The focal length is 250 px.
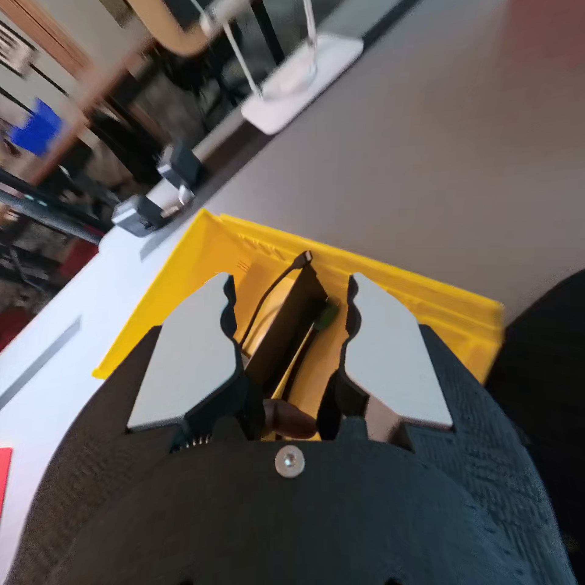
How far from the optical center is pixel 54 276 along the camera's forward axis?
199.5 centimetres

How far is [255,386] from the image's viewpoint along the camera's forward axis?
0.762 feet

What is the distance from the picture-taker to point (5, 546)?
0.379 m

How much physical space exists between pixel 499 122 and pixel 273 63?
254.1 centimetres

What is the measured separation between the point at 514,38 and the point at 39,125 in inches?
75.59

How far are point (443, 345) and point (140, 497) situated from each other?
8.8 centimetres

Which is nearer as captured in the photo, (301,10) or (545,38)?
(545,38)

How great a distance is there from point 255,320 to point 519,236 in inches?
11.26

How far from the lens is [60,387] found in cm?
47.0

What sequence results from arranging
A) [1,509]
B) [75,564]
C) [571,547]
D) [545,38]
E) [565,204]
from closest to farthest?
[75,564] → [571,547] → [565,204] → [545,38] → [1,509]

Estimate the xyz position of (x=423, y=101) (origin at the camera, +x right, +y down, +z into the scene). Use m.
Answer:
(0.176, -0.257, 0.331)

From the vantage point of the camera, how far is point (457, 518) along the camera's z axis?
1.65 inches

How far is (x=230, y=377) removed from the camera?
0.071 m

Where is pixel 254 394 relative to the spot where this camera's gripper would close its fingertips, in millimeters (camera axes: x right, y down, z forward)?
(-35, 107, 90)

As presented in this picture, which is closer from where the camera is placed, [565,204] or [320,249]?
[320,249]

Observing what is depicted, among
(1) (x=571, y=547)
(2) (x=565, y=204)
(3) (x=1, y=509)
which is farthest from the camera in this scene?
(3) (x=1, y=509)

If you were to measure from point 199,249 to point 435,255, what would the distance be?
260mm

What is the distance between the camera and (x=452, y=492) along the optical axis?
45 mm

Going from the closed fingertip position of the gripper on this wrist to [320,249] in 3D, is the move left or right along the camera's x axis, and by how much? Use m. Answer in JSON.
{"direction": "right", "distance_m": 0.023}

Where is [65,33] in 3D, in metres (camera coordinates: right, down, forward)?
(-1.501, -1.715, 1.626)

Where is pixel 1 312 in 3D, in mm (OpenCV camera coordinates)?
(-2344, 161, 1976)

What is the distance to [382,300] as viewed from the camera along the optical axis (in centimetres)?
10.2

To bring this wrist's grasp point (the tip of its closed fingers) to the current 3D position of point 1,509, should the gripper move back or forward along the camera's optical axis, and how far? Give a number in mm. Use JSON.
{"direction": "forward", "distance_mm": 268}

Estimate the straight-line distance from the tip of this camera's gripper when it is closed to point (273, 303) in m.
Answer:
0.172

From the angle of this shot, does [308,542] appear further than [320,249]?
No

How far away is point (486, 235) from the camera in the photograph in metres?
0.238

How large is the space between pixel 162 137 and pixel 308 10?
7.700 ft
